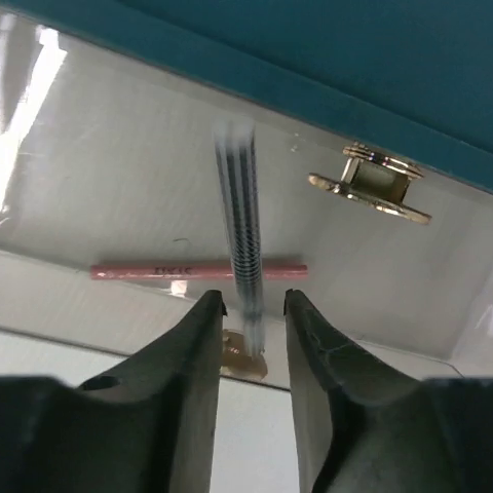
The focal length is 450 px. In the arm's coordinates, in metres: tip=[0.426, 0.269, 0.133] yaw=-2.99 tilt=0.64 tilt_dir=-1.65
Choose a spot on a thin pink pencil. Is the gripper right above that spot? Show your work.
Thin pink pencil: at (213, 271)
Spot straight below the gripper: (249, 290)
Offset right in the image ≈ -0.006 m
Offset up in the image ≈ -0.030 m (as if seen from straight overhead; perspective puts the point's pixel above the landing spot)
Image right, in the arm's axes = (cos(yaw), sin(yaw)) = (cos(-2.99), sin(-2.99)) = (-0.989, -0.151)
Image up, in the arm's axes = (-sin(yaw), cos(yaw)) = (0.151, -0.989)
Move = offset right × image right + offset up × image up = -0.006 × (-0.989, -0.151) + (-0.030) × (0.151, -0.989) = (0.001, 0.031) m
New position = tip + move = (0.426, 0.269) + (0.001, 0.031) = (0.427, 0.300) m
Length of the move = √(0.001² + 0.031²) = 0.031 m
Lined up (within 0.02 m)? 0.031 ≥ 0.02, so no
